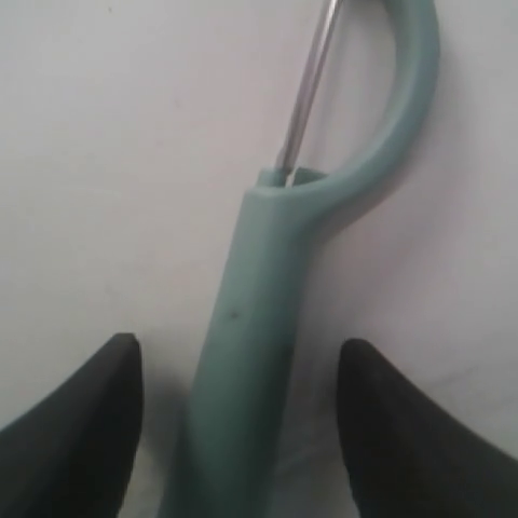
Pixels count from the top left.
To line the gripper up with the peeler @ <269, 248>, it needs to move 0.005m right.
In the camera picture, the jaws need to travel toward the peeler @ <269, 248> by going up.
